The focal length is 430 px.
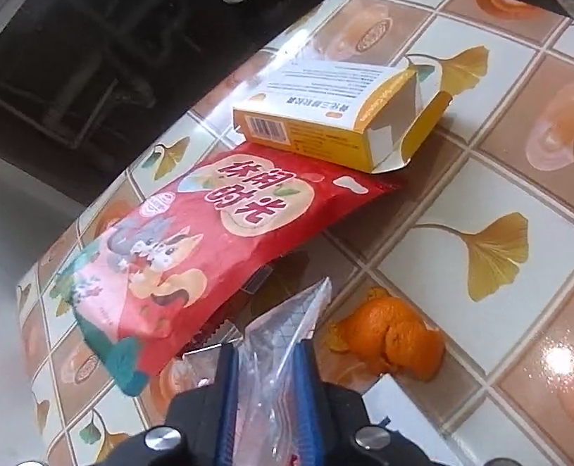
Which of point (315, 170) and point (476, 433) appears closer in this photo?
point (476, 433)

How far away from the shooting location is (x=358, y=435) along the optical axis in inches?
3.00

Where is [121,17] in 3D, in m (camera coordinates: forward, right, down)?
(1.079, -0.466, -0.630)

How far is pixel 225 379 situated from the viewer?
98mm

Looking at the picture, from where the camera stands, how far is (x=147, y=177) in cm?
42.5

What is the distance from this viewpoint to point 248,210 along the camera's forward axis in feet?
0.769

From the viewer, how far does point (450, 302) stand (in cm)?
21.4

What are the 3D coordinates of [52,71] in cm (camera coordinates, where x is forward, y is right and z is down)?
(115.1, -72.5, -52.0)

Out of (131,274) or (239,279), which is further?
(131,274)

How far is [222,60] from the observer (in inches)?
52.18

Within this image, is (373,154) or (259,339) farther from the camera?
(373,154)

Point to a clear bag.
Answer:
(265, 412)

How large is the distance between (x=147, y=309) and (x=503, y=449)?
18.6 centimetres

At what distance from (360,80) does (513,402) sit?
0.684ft

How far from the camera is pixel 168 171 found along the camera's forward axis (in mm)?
407

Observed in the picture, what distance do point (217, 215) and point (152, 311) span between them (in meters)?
0.066

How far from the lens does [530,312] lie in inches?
7.39

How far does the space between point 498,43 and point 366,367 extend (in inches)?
9.31
